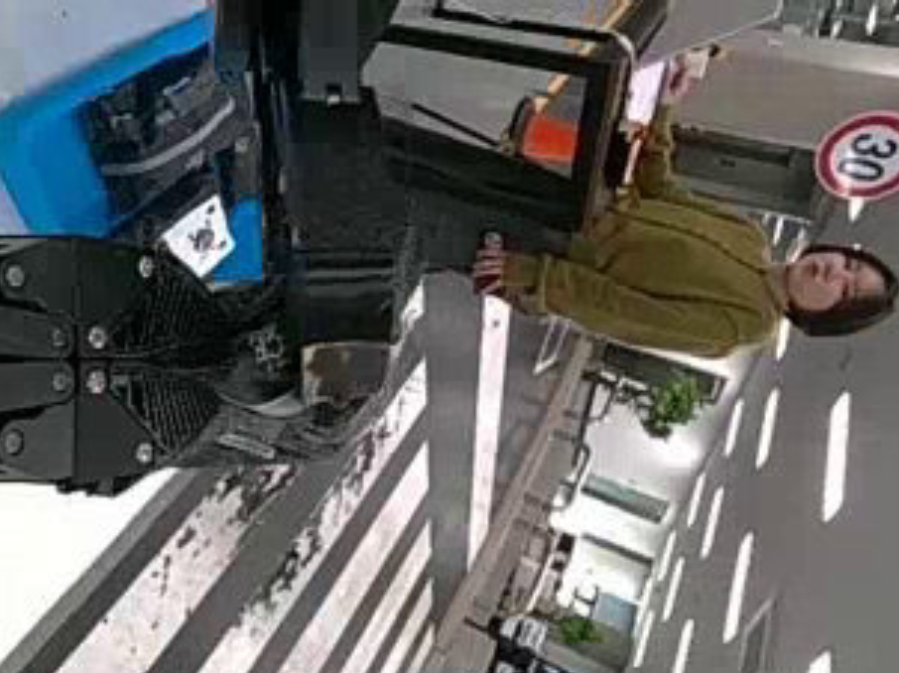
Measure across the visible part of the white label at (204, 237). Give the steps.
Real span ≈ 5.0 cm
Edge pixels: (187, 214), (222, 259)
Span in the image = √((222 − 187)² + (259 − 214)²) = 57 px
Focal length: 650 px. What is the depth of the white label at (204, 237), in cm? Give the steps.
Distance from the camera = focal length × real span ÷ span in the image = 650 × 5.0 ÷ 57 = 57.0 cm
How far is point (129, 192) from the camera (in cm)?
49.3
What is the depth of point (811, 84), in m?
4.555
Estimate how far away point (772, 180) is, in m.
5.243
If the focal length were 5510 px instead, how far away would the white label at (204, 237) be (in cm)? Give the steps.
Distance from the camera = focal length × real span ÷ span in the image = 5510 × 5.0 ÷ 57 = 483.3 cm
